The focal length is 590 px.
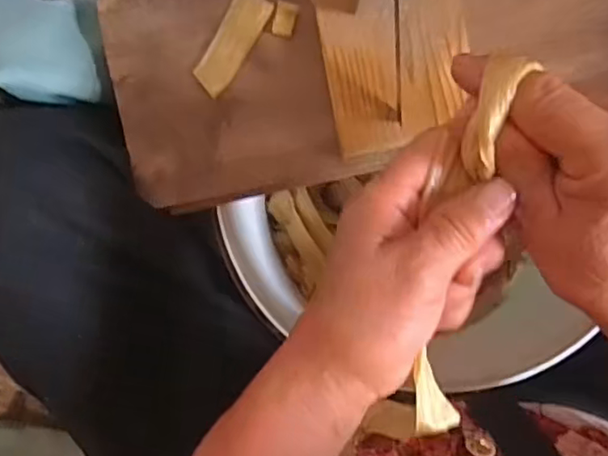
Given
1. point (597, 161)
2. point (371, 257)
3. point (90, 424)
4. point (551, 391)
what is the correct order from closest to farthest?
point (597, 161) → point (371, 257) → point (90, 424) → point (551, 391)

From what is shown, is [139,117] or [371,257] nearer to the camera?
[371,257]

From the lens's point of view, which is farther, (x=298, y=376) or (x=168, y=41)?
(x=168, y=41)

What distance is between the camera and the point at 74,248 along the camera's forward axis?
0.367 meters

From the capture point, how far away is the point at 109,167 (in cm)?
37.6

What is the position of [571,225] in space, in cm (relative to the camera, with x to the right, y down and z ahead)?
(10.5, -0.1, 24.0)

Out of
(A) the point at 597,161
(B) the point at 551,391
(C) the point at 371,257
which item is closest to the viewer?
(A) the point at 597,161

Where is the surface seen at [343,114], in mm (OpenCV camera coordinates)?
(25, -72, 384)

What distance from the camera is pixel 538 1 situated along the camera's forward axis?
15.47 inches

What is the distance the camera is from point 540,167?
0.803 ft

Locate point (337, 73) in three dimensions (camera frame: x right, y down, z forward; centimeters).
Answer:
(2.1, -9.9, 38.4)

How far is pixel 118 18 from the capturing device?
0.411 metres

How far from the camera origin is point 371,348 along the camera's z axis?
23.8cm

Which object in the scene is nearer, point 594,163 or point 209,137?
point 594,163

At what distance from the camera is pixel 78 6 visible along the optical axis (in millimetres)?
446

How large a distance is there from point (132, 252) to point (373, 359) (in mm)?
217

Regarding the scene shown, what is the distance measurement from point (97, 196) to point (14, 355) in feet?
0.358

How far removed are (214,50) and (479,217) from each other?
23.9 cm

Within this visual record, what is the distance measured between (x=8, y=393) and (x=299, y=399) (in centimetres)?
26.7

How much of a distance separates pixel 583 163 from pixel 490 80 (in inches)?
1.89

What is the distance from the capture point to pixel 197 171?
0.409 m

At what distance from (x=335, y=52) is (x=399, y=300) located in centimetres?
20.5

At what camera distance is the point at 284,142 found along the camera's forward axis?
1.366 feet
